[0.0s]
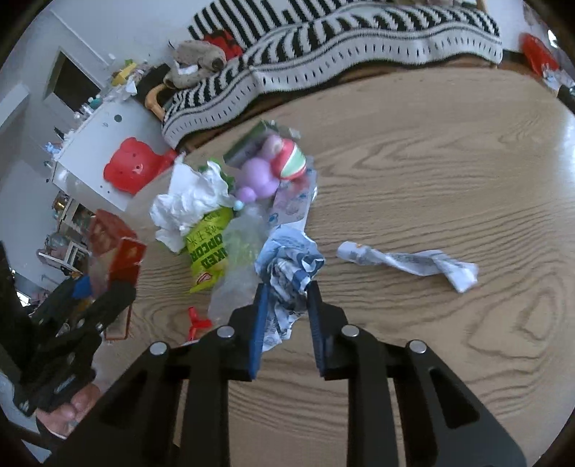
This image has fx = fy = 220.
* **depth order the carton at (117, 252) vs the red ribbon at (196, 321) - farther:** The red ribbon.
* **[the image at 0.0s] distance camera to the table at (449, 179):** 162 mm.
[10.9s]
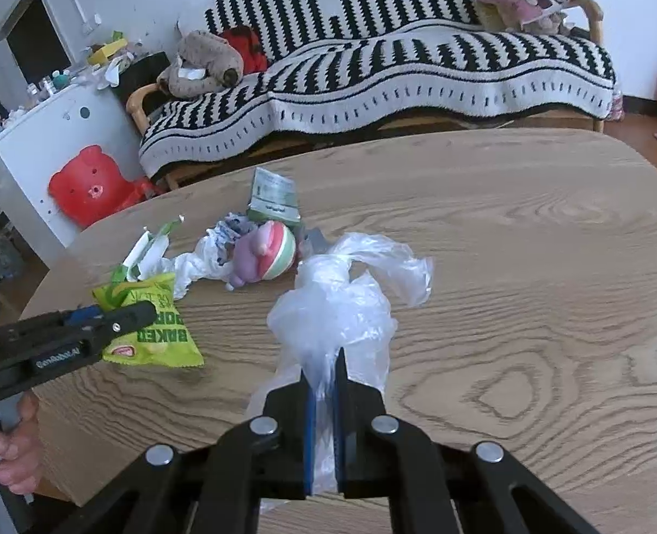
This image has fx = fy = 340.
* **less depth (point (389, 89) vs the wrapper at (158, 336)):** The wrapper at (158, 336).
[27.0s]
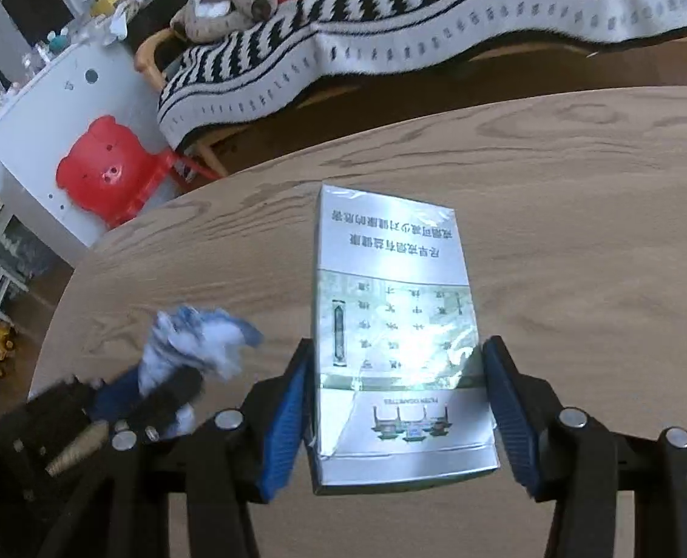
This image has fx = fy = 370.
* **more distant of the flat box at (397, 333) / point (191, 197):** Point (191, 197).
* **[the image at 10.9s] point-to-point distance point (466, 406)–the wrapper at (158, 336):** 220 mm.
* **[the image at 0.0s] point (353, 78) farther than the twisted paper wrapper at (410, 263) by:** 495 mm.
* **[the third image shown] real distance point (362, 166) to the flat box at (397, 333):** 232 mm.
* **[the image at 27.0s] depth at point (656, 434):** 118 mm.
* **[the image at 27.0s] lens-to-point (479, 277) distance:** 210 mm.
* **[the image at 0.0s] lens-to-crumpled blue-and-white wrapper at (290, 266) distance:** 119 mm.
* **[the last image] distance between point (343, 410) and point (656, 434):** 149 mm.
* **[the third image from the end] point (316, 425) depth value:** 121 mm.
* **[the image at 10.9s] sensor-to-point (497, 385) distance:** 193 mm.
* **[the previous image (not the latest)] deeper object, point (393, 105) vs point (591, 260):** Point (393, 105).
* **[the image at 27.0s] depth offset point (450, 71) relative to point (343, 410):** 558 mm.
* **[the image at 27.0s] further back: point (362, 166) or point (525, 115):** Point (362, 166).
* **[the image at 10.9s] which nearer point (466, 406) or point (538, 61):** Point (466, 406).
